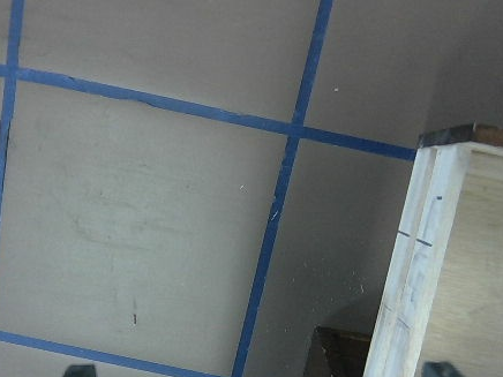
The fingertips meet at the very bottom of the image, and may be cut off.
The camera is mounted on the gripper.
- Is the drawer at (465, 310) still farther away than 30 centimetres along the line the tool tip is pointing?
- No.
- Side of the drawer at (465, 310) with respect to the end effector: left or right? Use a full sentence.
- To bring the tool in line with the drawer at (465, 310), nudge it right.
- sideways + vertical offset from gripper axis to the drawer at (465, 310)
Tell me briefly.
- You'd move 13.5 centimetres right and 4.1 centimetres down.
